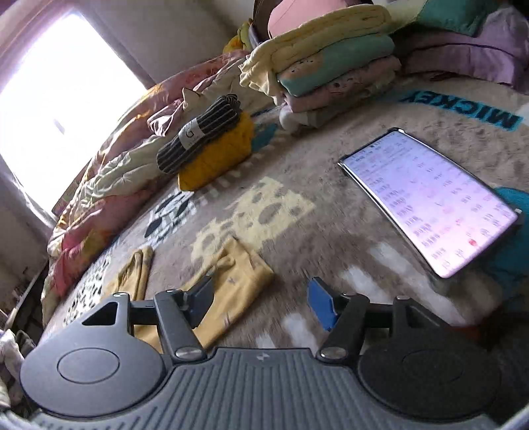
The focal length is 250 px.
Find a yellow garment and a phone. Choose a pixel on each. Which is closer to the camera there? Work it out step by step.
Yellow garment: at (224, 152), depth ≈ 42.7 cm
Phone: at (445, 212), depth ≈ 12.1 cm
Compare the depths: 12.1 < 42.7
Closer to the camera: phone
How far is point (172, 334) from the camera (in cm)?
6.3
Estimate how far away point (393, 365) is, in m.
0.047
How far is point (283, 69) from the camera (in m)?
0.320
